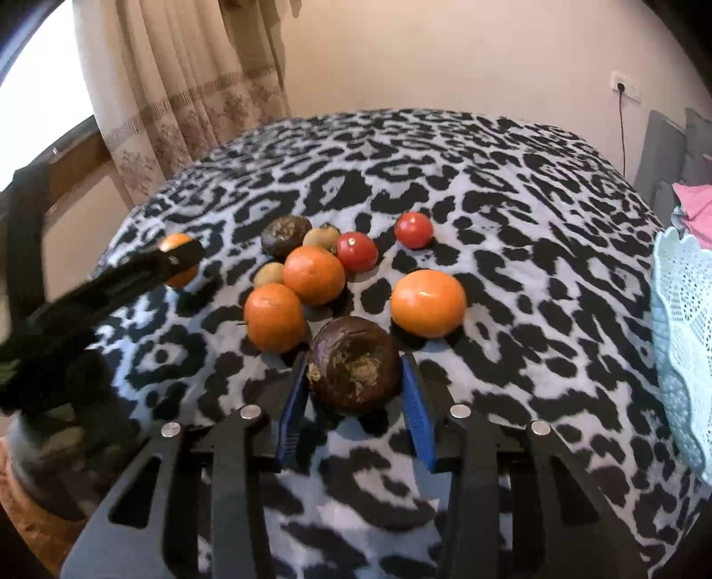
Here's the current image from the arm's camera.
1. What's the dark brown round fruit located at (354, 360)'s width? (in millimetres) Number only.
37
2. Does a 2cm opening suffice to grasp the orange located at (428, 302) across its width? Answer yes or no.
no
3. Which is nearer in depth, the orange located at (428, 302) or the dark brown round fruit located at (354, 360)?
dark brown round fruit
